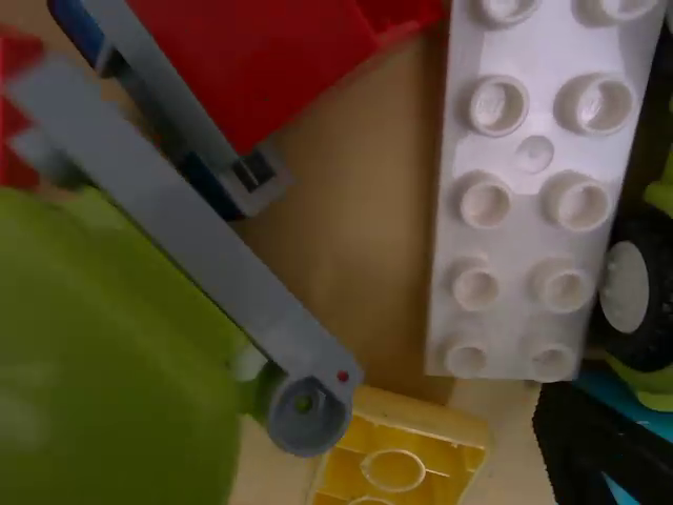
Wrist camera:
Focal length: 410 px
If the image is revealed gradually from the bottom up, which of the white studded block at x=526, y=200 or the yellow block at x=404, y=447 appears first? the yellow block
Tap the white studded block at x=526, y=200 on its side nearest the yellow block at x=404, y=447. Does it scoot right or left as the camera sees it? right
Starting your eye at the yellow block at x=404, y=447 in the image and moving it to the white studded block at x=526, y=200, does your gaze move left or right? right
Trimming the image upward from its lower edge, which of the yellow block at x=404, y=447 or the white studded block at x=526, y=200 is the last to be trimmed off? the white studded block
